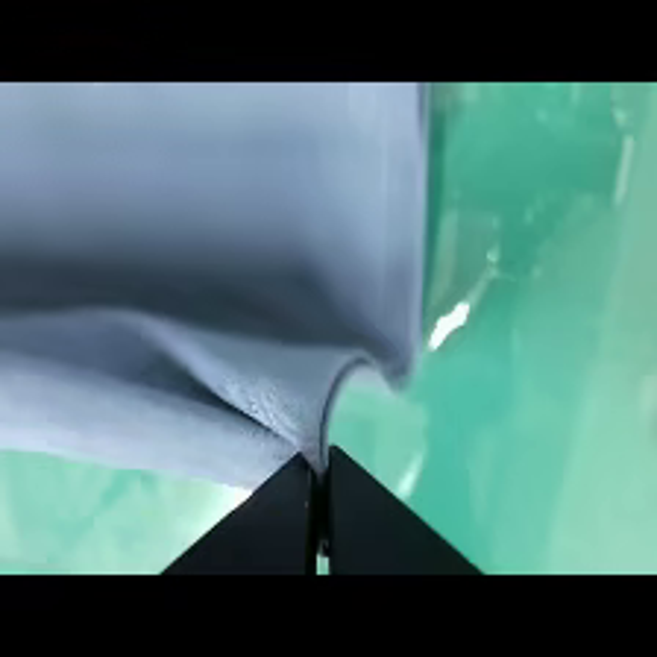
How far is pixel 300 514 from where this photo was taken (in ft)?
0.41

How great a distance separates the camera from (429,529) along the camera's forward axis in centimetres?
12.2

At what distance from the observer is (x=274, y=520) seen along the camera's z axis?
121 mm

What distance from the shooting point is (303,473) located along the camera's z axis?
14.6cm

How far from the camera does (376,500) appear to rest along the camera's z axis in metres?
0.13

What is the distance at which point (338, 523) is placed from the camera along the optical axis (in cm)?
12.5
